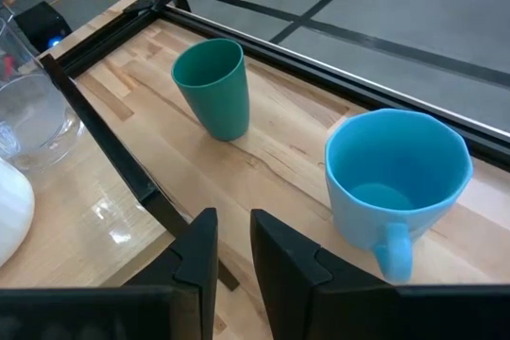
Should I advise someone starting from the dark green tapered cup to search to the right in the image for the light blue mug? yes
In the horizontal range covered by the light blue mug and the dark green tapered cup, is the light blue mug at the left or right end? right
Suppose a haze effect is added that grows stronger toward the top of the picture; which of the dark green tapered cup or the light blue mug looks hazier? the dark green tapered cup
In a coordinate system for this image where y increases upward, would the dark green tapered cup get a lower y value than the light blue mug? no
